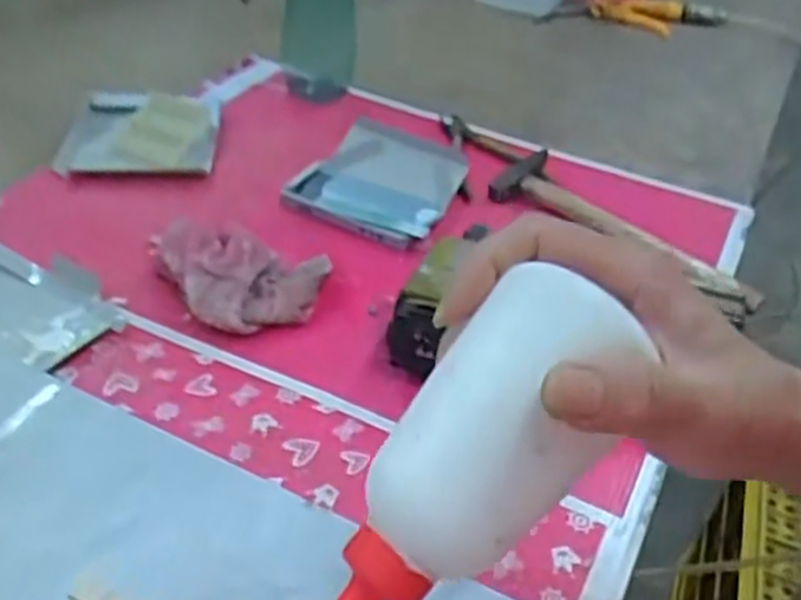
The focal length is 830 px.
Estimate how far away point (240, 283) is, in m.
0.578
